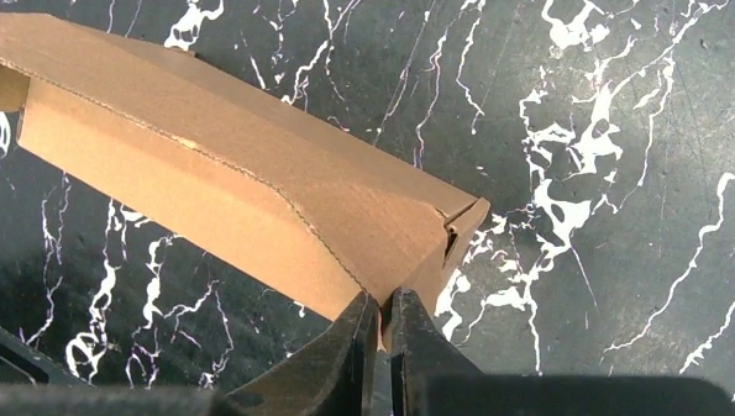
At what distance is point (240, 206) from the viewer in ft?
0.646

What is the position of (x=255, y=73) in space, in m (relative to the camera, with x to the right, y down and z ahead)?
(-0.059, -0.071, 0.293)

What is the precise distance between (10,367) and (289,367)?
0.389 m

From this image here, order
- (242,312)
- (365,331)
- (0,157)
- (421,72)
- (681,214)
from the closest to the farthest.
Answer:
(365,331)
(681,214)
(421,72)
(242,312)
(0,157)

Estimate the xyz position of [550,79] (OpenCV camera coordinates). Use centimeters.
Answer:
(8.4, -5.9, 24.3)

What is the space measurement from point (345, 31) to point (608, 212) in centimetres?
15.5

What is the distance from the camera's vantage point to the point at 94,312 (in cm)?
35.7

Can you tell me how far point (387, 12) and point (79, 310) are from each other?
0.274 metres

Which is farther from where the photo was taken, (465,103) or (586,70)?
(465,103)

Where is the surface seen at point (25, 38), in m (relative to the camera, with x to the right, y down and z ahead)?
(-0.112, -0.055, 0.187)

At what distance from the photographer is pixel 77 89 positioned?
0.528 feet

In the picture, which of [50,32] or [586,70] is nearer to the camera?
[50,32]

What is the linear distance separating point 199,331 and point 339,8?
204 mm

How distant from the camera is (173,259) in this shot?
0.329 m

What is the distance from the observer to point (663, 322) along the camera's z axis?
0.240 meters

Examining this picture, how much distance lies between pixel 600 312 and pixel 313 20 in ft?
0.669

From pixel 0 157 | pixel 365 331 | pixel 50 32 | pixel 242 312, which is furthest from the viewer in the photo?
pixel 0 157

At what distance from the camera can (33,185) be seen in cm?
35.7

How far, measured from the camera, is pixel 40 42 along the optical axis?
0.186 metres

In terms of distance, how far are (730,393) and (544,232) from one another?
0.116m

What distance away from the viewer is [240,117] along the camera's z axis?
0.182 meters

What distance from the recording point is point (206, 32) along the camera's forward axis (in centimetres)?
29.9

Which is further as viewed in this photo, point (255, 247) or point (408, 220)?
point (255, 247)
